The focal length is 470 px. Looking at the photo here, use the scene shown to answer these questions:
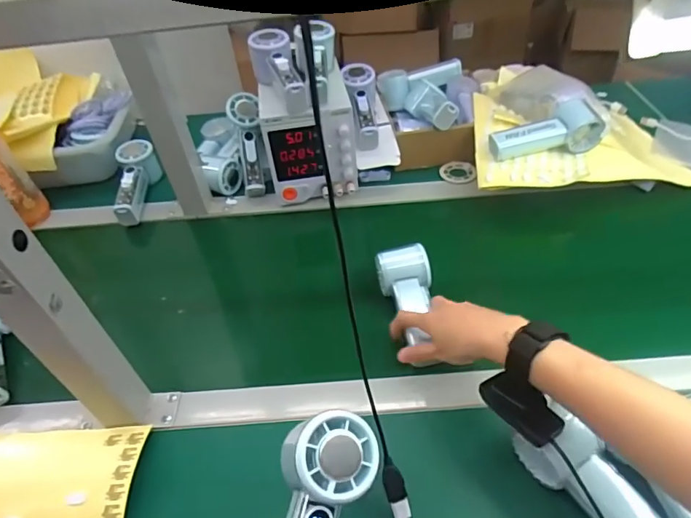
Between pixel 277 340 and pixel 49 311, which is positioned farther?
pixel 277 340

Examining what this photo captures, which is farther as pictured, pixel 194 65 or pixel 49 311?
pixel 194 65

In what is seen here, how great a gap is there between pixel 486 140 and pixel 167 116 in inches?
17.89

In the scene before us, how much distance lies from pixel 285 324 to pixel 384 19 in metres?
2.19

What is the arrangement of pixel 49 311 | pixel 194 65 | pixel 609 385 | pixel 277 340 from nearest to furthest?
pixel 609 385 < pixel 49 311 < pixel 194 65 < pixel 277 340

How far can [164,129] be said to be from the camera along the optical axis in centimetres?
63.9

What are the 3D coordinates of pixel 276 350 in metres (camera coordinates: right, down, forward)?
(-0.130, 0.173, 0.899)

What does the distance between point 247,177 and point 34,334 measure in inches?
16.61

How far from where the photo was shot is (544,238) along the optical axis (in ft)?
2.58

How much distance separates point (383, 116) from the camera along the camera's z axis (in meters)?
0.79

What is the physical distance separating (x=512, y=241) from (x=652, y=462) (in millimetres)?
549

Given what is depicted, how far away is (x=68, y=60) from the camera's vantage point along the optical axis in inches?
37.40

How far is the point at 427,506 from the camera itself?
425 millimetres

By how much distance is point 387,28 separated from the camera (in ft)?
8.40

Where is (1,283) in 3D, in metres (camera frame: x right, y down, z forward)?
(-0.240, 0.017, 0.339)

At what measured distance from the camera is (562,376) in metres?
0.34

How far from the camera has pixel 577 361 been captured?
34.3cm

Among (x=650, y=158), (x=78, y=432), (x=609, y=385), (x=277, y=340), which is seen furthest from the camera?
(x=277, y=340)

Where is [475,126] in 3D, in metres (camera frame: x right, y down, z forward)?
(0.206, -0.210, 0.738)

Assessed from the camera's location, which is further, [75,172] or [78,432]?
[75,172]

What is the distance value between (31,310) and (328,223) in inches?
20.24

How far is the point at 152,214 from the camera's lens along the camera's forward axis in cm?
75.8

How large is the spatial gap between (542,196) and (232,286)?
22.16 inches
